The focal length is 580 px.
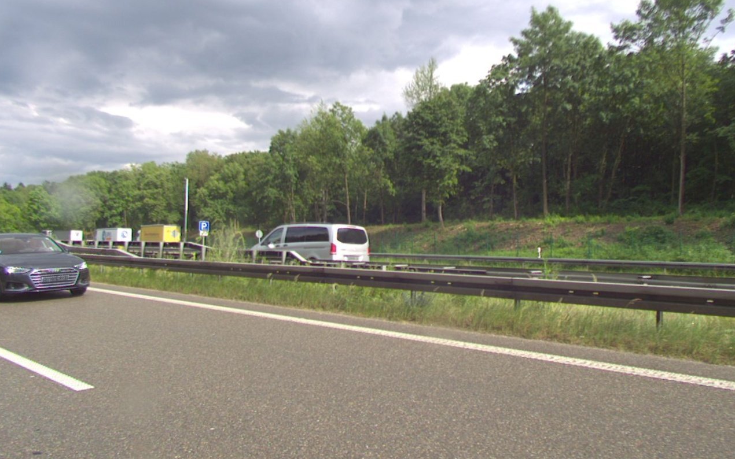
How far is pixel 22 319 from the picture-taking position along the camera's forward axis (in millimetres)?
10188

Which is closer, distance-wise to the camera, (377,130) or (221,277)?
(221,277)

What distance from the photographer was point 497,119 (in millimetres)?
51128

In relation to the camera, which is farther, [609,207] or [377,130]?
[377,130]

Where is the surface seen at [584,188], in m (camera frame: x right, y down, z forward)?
(18.87, -3.48, 49.41)

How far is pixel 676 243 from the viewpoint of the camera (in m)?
31.9

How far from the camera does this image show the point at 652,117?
51831mm

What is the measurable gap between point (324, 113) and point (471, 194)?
21.4m

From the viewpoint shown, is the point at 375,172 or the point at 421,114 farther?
the point at 375,172

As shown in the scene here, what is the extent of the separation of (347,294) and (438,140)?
123ft

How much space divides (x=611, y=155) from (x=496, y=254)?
2434 cm

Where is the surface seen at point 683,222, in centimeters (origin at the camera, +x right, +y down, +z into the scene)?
(1932, -40, 3469)

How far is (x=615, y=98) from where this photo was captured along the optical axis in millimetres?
47626

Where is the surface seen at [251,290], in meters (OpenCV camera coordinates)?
(-2.42, 1.24, 12.21)

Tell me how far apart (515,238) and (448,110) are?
490 inches

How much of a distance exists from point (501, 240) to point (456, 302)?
3375 centimetres

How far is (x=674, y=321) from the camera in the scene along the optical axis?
7.19m

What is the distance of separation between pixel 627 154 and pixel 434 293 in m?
52.3

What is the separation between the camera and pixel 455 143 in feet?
157

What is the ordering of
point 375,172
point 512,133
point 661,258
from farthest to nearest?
1. point 375,172
2. point 512,133
3. point 661,258

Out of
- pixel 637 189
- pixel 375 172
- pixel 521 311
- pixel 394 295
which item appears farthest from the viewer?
pixel 375 172

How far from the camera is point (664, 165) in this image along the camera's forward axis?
205 feet

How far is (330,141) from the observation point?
62291 millimetres
